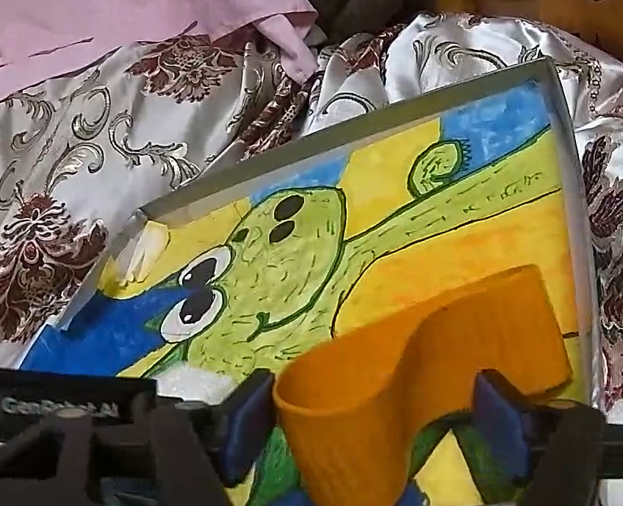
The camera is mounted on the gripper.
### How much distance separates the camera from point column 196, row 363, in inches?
12.1 in

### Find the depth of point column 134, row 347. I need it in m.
0.362 m

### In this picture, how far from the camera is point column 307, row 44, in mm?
675 mm

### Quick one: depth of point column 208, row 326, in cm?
33.0 cm

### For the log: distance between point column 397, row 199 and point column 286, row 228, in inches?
3.3 in

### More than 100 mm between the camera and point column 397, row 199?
yes

